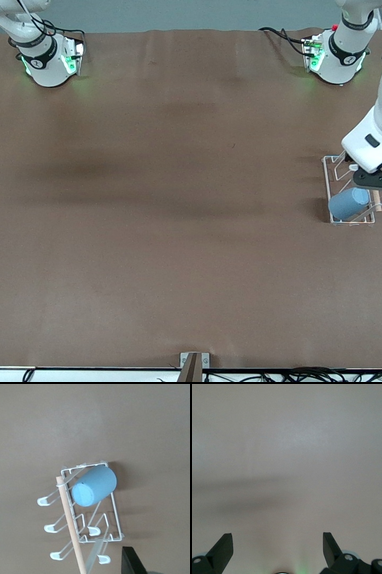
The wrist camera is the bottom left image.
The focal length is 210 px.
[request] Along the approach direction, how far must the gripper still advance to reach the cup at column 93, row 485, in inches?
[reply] About 10.8 in
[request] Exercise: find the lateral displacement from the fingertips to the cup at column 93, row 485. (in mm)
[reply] Right by 53 mm
